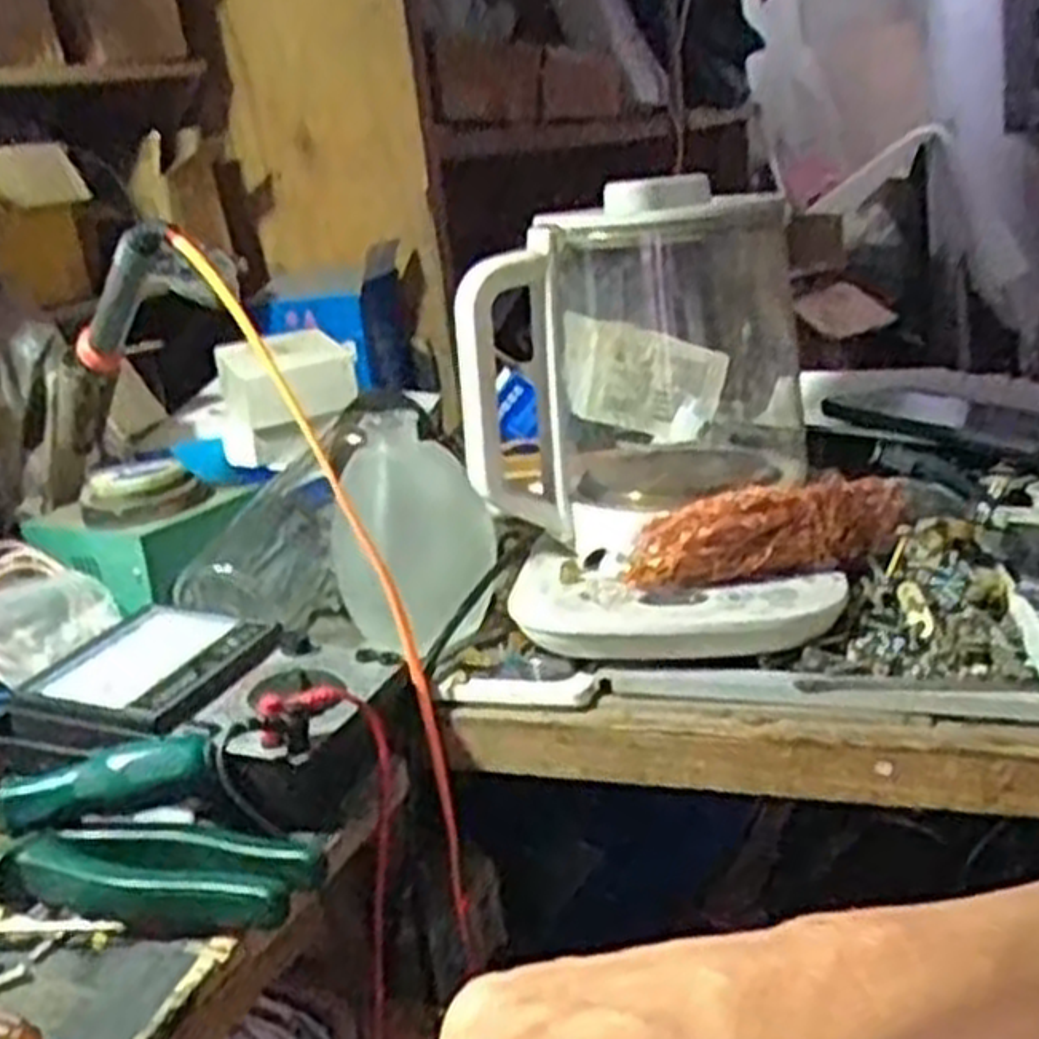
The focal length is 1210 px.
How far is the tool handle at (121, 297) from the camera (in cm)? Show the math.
Edges: (148, 220), (92, 372)
Physical size ≈ 8.7 cm
Size in pixels = √((148 − 92)² + (372 − 220)²) = 162 px
Distance from the camera = focal length × physical size ÷ size in pixels = 1210 × 8.7 ÷ 162 = 65.0 cm
